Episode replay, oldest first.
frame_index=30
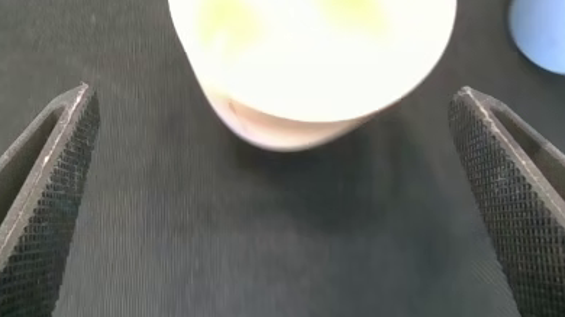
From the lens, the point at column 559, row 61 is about 9 in away.
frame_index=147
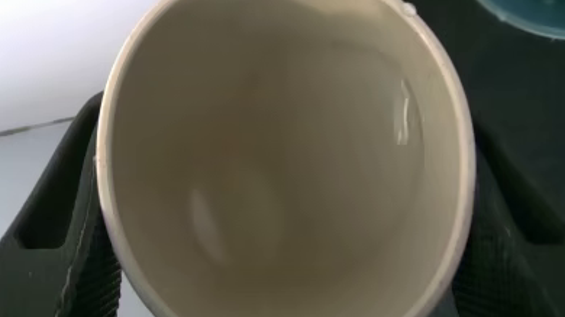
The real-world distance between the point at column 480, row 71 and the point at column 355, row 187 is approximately 6 in.
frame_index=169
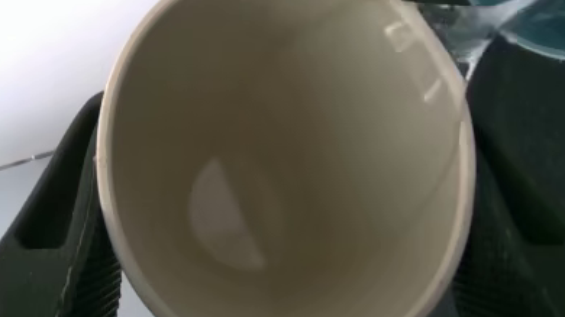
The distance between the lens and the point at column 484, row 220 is 4 in.
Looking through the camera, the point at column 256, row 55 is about 4 in away.
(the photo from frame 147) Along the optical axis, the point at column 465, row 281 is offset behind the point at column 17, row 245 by 1 in.
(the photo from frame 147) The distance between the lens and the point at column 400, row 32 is 4 in.
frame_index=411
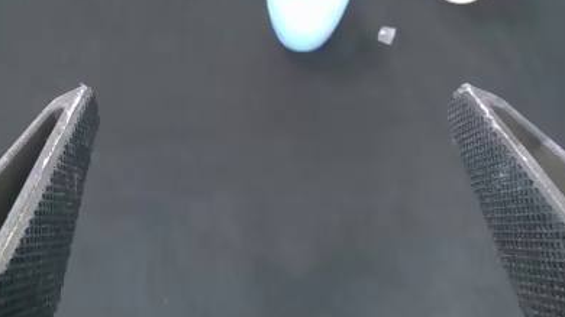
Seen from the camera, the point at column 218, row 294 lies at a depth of 15 in.
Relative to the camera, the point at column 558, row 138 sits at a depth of 17 in.
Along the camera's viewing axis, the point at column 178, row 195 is 16 in out.
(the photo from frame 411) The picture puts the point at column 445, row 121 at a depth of 17 in.
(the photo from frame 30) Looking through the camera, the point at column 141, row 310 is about 8 in away.
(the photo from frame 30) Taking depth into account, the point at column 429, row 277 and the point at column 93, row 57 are 7 in apart.
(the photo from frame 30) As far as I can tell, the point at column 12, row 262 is 3 in from the camera.
